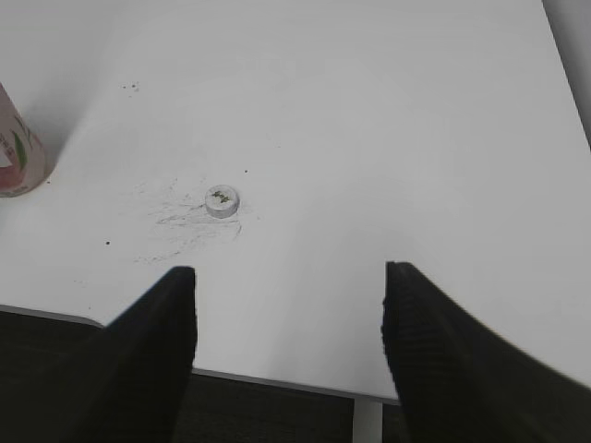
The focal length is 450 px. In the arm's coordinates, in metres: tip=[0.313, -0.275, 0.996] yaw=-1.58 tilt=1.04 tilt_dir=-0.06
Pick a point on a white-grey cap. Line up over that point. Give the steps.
White-grey cap: pixel (223, 200)
Going straight down, the gripper lands at: (260, 434)
Gap right in the image ≈ -0.039 m
Gap up in the image ≈ 0.187 m
Image right, in the arm's axes = (cos(yaw), sin(yaw)) = (cos(-1.58), sin(-1.58)) = (-0.009, -1.000)
Image up, in the arm's axes = (-sin(yaw), cos(yaw)) = (1.000, -0.009)
Move = gap right × image right + gap up × image up = -0.039 × (-0.009, -1.000) + 0.187 × (1.000, -0.009) = (0.187, 0.037) m
Goal = tip + move = (0.313, -0.275) + (0.187, 0.037) = (0.500, -0.238) m
Distance to move = √(0.187² + 0.037²) = 0.191 m
Lined up before moving (within 0.02 m)? 0.191 ≥ 0.02, so no
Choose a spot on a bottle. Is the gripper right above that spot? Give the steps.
Bottle: pixel (21, 148)
Going straight down, the gripper lands at: (260, 434)
Gap right in the image ≈ -0.208 m
Gap up in the image ≈ 0.216 m
Image right, in the arm's axes = (cos(yaw), sin(yaw)) = (cos(-1.58), sin(-1.58)) = (-0.009, -1.000)
Image up, in the arm's axes = (-sin(yaw), cos(yaw)) = (1.000, -0.009)
Move = gap right × image right + gap up × image up = -0.208 × (-0.009, -1.000) + 0.216 × (1.000, -0.009) = (0.218, 0.206) m
Goal = tip + move = (0.313, -0.275) + (0.218, 0.206) = (0.531, -0.069) m
Distance to move = √(0.218² + 0.206²) = 0.300 m
Lined up (within 0.02 m)? 0.300 ≥ 0.02, so no
